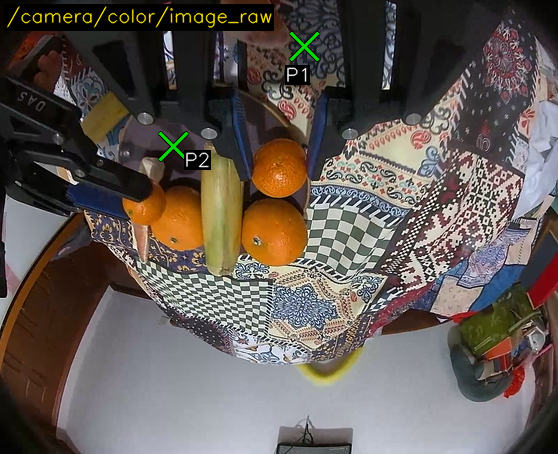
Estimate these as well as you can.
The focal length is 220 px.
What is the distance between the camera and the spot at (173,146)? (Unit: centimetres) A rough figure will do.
17cm from the camera.
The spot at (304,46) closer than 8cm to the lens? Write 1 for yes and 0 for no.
0
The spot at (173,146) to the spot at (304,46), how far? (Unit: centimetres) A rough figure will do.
Just about 14cm.
